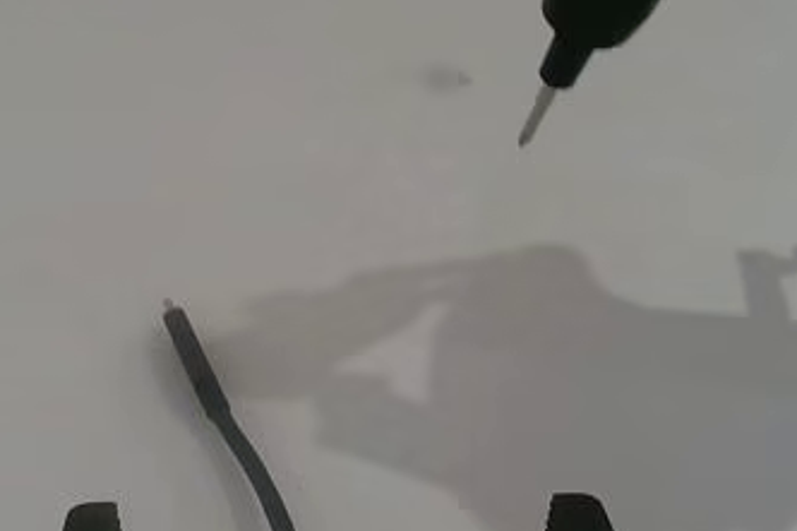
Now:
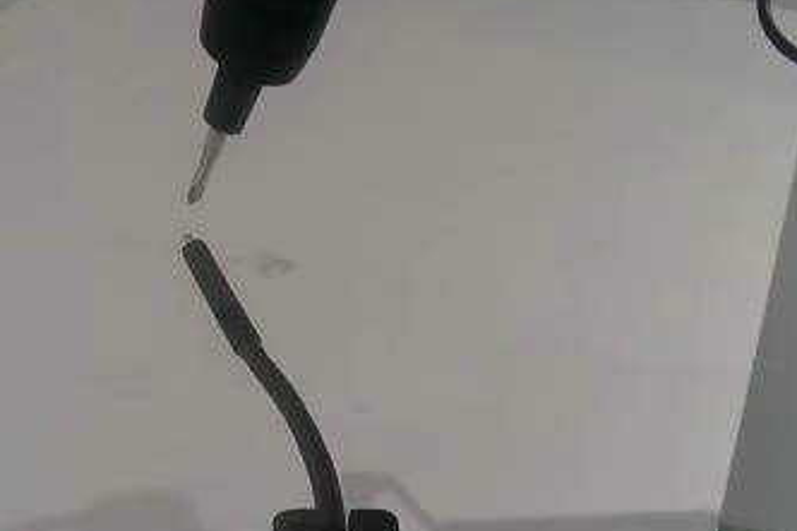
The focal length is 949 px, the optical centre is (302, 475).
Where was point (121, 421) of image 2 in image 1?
[281, 272]
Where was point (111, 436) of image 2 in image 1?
[270, 288]
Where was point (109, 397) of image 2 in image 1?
[267, 244]
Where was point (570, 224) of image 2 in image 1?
out of view
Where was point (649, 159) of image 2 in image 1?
out of view
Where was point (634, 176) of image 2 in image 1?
out of view
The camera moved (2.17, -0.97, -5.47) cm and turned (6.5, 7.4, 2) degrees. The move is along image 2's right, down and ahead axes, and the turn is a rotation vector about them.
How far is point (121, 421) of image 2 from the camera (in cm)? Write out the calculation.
Same point in image 1: (281, 272)
Lens distortion: small
Corrected for the turn = (281, 272) rotated by (-6.5, -7.4, -2) degrees = (153, 384)
Disparity in y = 384 - 421 = -37 px
Pixels from centre = 384 - 475 = -91 px
Depth = (focal length × move down - pixels from centre × move ahead) / disparity = (949 × (-0.97) - (-91) × (-5.47)) / (-37) = (-920.53 - 497.77) / (-37) = -1418.3 / (-37) = 38.3 cm
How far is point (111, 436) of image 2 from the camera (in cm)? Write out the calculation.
Same point in image 1: (270, 288)
Lens distortion: small
Corrected for the turn = (270, 288) rotated by (-6.5, -7.4, -2) degrees = (143, 400)
Disparity in y = 400 - 436 = -36 px
Pixels from centre = 400 - 475 = -75 px
Depth = (focal length × move down - pixels from centre × move ahead) / disparity = (949 × (-0.97) - (-75) × (-5.47)) / (-36) = (-920.53 - 410.25) / (-36) = -1330.78 / (-36) = 37.0 cm
